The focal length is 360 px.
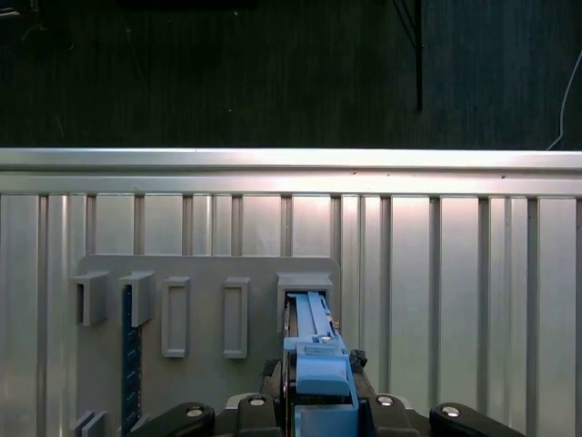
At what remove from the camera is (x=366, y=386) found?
0.127 meters

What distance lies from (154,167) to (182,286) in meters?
0.099

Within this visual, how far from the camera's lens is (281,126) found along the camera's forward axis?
1.107m

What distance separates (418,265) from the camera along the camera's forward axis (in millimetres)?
289

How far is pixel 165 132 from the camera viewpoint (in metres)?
1.109

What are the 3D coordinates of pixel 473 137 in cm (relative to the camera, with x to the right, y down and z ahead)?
(56.7, -26.6, 111.1)

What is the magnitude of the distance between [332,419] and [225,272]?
179mm

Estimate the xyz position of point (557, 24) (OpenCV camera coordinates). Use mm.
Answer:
(844, -627, 1127)

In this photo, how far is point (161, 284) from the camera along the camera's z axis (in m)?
0.278

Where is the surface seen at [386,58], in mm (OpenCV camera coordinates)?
(295, -509, 1111)

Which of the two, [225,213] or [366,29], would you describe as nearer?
[225,213]

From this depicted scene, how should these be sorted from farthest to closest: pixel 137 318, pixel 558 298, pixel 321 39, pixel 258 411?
pixel 321 39
pixel 558 298
pixel 137 318
pixel 258 411

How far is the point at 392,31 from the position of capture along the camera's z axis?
1113 millimetres

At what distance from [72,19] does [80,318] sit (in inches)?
48.00

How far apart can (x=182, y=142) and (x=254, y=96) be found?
0.264 metres

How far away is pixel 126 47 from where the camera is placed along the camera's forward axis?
3.634 ft

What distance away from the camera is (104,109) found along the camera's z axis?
3.647 feet

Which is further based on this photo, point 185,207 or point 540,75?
point 540,75

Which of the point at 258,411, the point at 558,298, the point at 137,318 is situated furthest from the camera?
the point at 558,298

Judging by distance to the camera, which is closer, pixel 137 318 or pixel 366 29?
pixel 137 318

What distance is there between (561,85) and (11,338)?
146.0 cm

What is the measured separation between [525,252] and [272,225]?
206 mm

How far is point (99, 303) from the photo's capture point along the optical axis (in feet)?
0.889
